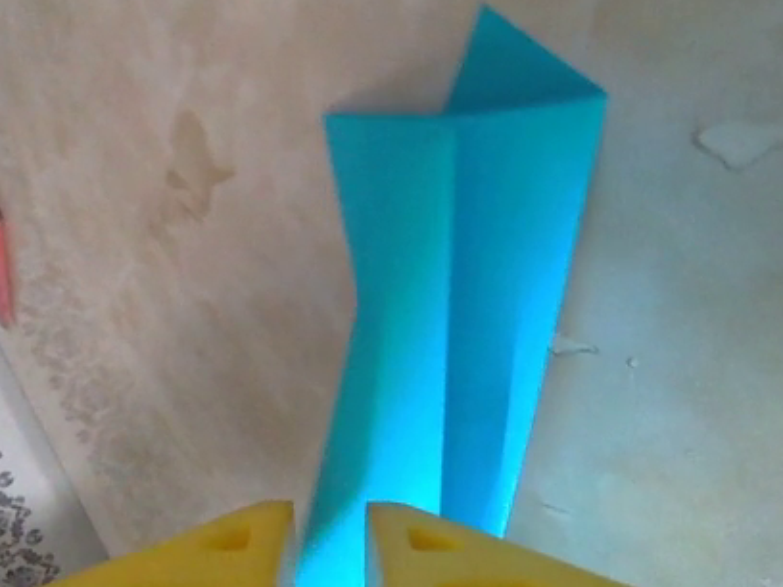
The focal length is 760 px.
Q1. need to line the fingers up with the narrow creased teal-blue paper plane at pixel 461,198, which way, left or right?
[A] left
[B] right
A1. B

